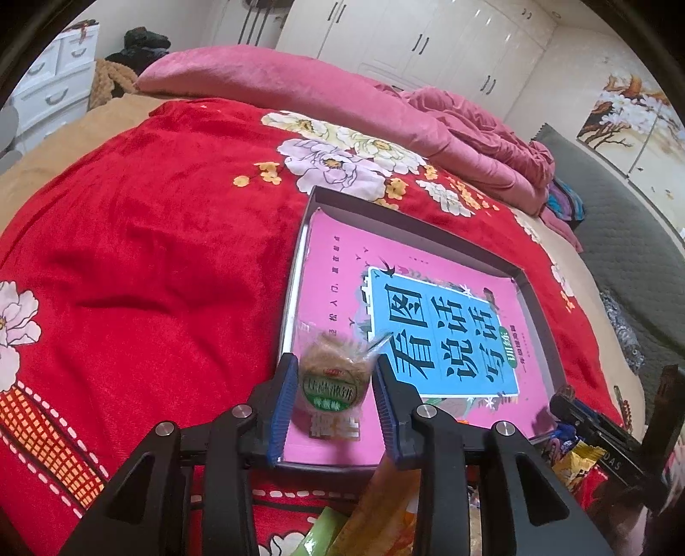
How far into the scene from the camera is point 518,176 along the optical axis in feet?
2.216

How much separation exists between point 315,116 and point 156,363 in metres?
0.510

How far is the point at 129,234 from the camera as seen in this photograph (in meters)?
0.156

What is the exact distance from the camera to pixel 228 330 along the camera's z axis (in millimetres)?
154

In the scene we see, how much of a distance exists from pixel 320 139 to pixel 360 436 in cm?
41.3

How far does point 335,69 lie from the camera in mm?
486

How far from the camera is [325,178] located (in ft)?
0.982

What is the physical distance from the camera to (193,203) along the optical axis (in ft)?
0.652

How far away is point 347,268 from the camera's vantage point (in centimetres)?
22.2

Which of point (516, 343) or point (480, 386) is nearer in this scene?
point (480, 386)

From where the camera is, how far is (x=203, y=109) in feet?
1.009

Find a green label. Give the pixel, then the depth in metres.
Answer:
(332,383), 0.112 metres

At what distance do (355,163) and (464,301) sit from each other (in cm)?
23.2

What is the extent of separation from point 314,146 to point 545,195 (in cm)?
114.8

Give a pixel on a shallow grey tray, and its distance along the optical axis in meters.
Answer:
[531,312], 0.277 meters

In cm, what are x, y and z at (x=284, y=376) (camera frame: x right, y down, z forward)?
(-2.1, 3.3, 9.9)

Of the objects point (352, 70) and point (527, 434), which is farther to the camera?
point (352, 70)

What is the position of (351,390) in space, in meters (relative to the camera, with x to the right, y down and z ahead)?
(0.006, 0.043, 0.111)

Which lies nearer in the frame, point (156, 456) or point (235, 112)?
point (156, 456)
